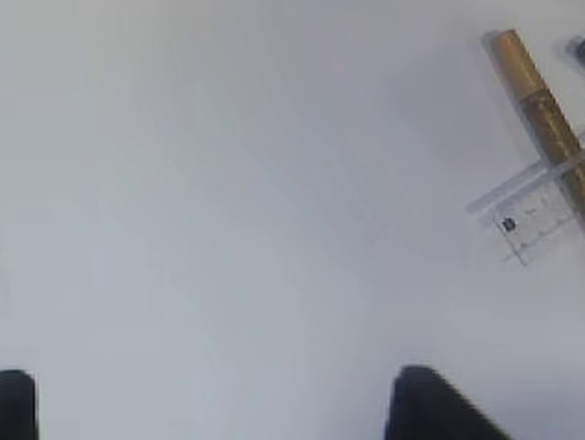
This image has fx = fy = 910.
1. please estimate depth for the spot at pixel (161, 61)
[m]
The spot at pixel (161, 61) appears at a camera distance of 0.412 meters.
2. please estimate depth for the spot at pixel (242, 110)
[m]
The spot at pixel (242, 110) appears at a camera distance of 0.415 meters.
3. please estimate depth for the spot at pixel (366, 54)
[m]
The spot at pixel (366, 54) appears at a camera distance of 0.432 meters.
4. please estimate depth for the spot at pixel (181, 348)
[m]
The spot at pixel (181, 348) appears at a camera distance of 0.391 meters.
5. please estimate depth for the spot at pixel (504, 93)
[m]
The spot at pixel (504, 93) appears at a camera distance of 0.442 meters.
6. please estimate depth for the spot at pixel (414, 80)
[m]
The spot at pixel (414, 80) appears at a camera distance of 0.434 meters.
